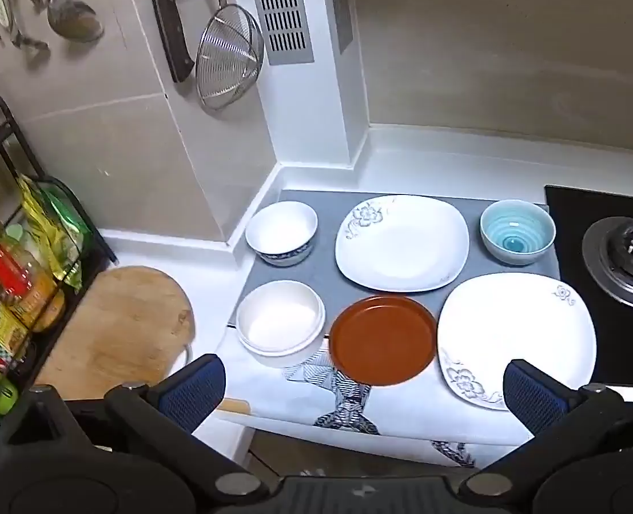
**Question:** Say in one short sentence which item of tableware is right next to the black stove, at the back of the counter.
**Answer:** The blue bowl is next to the black stove.

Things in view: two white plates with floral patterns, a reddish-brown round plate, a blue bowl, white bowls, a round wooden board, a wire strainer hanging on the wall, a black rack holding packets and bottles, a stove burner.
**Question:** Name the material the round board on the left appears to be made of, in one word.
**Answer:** Wood

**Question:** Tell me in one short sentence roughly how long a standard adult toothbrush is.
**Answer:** A standard adult toothbrush is roughly 19 centimetres long.

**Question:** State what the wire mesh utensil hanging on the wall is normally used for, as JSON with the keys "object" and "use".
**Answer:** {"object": "strainer", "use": "straining liquids or sifting dry ingredients"}

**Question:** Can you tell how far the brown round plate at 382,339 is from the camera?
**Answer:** 581 millimeters

